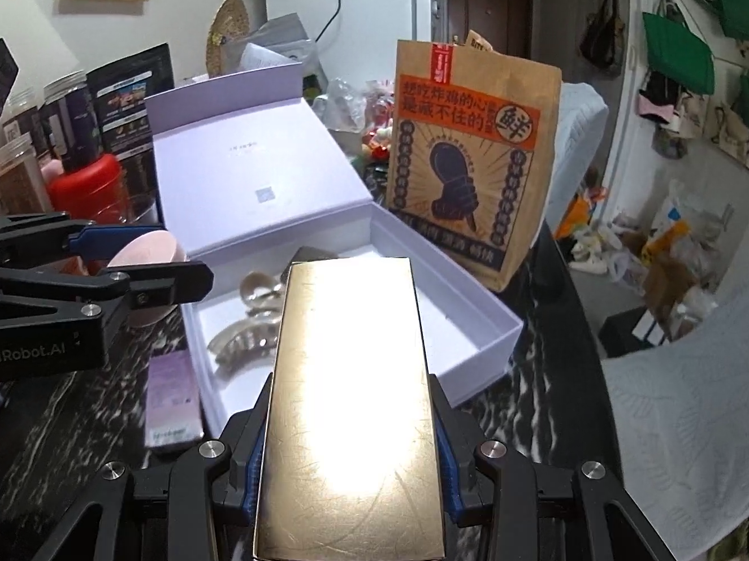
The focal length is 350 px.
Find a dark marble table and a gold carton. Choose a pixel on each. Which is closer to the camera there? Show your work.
Dark marble table: pixel (78, 413), depth ≈ 23.6 cm
Gold carton: pixel (349, 413), depth ≈ 8.9 cm
Compare the depths: 8.9 < 23.6
Closer to the camera: gold carton
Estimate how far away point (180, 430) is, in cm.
21.9
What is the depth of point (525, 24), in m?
2.51
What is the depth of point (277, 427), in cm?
8.5
